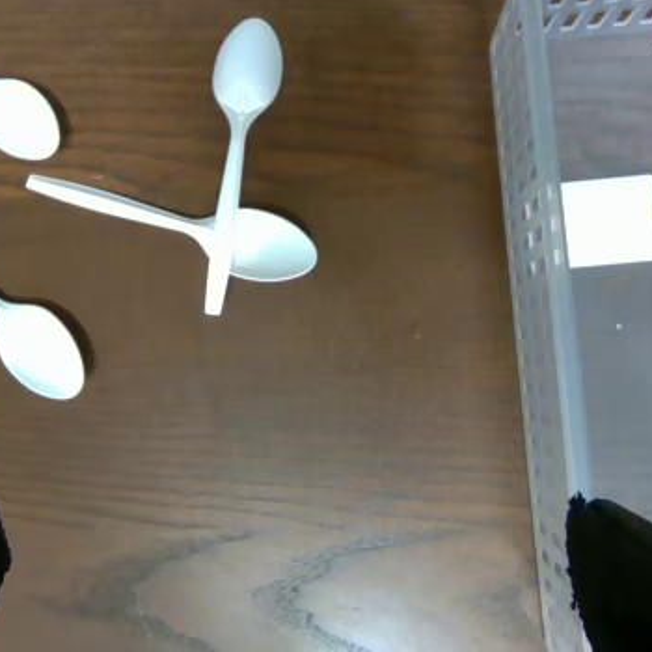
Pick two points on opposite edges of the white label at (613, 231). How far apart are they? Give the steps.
Real span ≈ 4.4 cm
Edge pixels: (609, 180), (617, 263)
Span in the image = sqrt((617 - 609)^2 + (263 - 180)^2) = 83 px
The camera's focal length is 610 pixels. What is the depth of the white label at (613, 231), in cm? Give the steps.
Distance = focal length * real span / span in the image = 610 * 4.4 / 83 = 32.3 cm
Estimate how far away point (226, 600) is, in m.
0.31
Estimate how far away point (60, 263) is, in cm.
33.2
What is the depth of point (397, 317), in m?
0.32
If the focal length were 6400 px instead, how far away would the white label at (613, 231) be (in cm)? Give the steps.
Distance = focal length * real span / span in the image = 6400 * 4.4 / 83 = 339.3 cm
